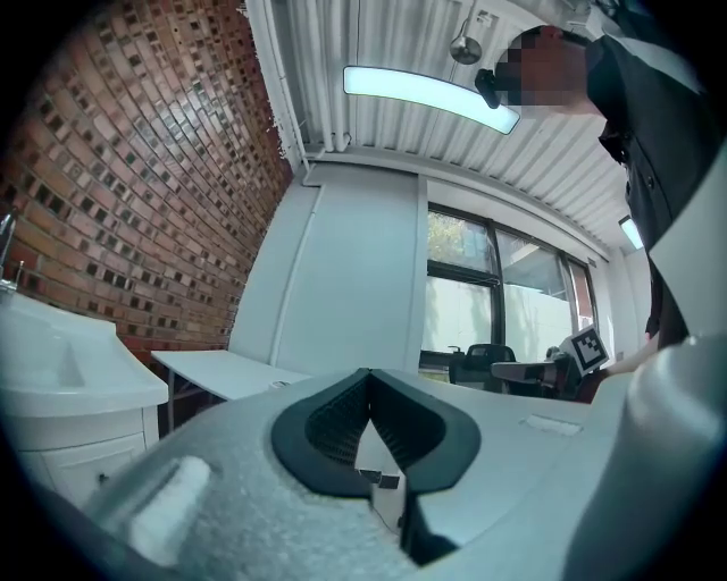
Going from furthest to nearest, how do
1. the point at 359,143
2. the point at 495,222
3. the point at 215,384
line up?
the point at 495,222
the point at 359,143
the point at 215,384

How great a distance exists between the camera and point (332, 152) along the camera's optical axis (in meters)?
1.480

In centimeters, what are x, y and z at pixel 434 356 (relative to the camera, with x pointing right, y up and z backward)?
(58.9, -59.9, -134.0)

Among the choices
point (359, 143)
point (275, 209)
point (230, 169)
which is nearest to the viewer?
point (230, 169)

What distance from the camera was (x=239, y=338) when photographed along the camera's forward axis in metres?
1.067

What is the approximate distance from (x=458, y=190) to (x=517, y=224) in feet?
3.337

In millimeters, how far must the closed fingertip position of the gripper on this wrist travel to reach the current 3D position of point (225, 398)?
678

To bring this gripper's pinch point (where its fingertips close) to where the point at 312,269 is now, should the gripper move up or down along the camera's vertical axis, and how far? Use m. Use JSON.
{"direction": "up", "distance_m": 0.180}

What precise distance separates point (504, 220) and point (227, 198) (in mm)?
2814

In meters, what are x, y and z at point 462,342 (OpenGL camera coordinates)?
(0.915, -0.523, -1.443)

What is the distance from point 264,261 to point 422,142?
1.877 m

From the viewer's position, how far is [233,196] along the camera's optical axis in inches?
34.15

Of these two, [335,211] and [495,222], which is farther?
[495,222]

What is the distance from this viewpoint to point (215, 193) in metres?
0.723

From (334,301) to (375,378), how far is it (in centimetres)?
110.9

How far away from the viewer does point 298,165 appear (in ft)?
5.008

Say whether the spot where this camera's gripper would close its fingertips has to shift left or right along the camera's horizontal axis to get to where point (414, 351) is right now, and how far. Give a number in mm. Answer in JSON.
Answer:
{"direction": "right", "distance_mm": 315}

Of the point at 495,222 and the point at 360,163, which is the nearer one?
the point at 360,163

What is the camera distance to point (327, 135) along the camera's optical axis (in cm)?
122.9

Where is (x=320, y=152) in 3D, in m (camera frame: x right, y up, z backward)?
(-0.407, 1.241, -1.332)

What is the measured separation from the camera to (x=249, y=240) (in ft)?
3.730

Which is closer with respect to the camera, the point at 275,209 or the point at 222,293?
the point at 222,293

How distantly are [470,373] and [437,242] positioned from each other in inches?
51.37

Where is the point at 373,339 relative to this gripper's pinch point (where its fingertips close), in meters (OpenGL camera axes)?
(0.047, -0.305, -1.007)

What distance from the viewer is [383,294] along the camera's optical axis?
47.72 inches

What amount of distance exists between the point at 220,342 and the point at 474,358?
67.68 inches

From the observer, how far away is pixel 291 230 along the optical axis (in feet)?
4.392
